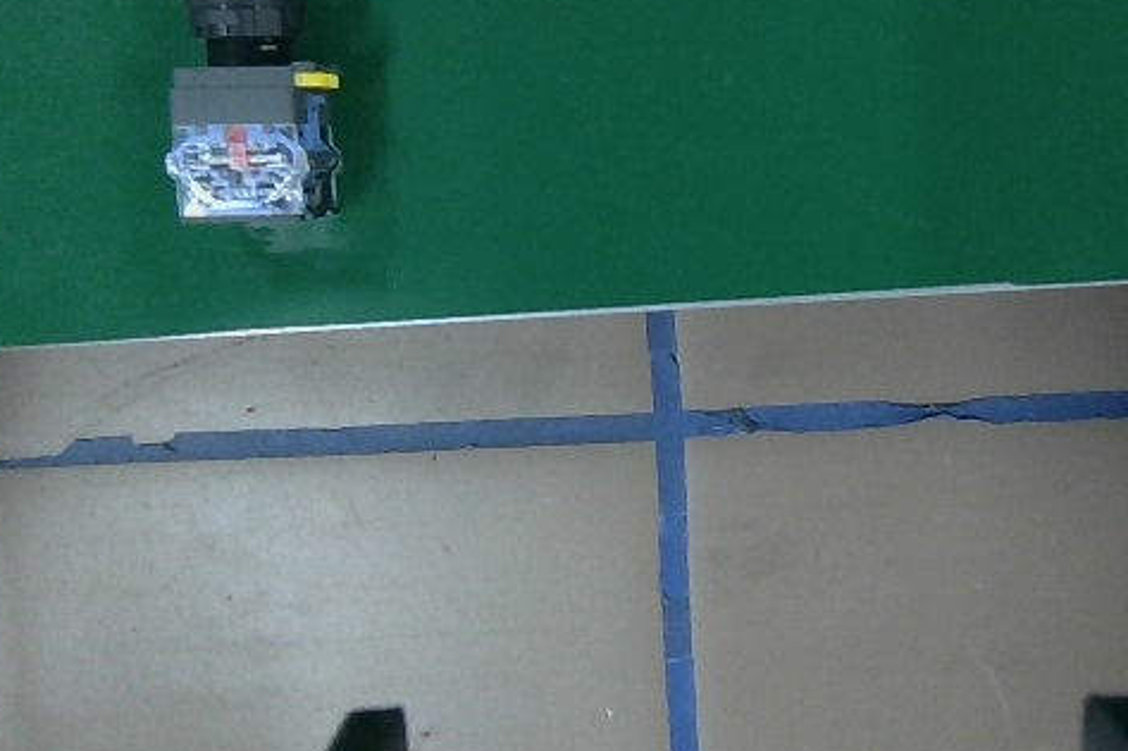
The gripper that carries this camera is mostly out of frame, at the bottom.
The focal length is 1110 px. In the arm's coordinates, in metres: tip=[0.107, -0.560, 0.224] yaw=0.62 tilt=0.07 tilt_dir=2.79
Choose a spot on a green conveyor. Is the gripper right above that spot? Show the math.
Green conveyor: at (685, 27)
Going straight down, the gripper lands at: (717, 453)
Error right in the image ≈ -0.007 m
Error up in the image ≈ 0.131 m
Image right, in the arm's axes = (cos(yaw), sin(yaw)) = (cos(0.62), sin(0.62)) = (0.814, 0.581)
Image up, in the arm's axes = (-sin(yaw), cos(yaw)) = (-0.581, 0.814)
Move = error right · image right + error up · image up = -0.007 · (0.814, 0.581) + 0.131 · (-0.581, 0.814) = (-0.082, 0.103) m
Target = tip + move = (0.107, -0.560) + (-0.082, 0.103) = (0.025, -0.457) m
Distance to move = √((-0.082)² + 0.103²) = 0.132 m
Lined up (within 0.02 m)? 0.132 ≥ 0.02, so no
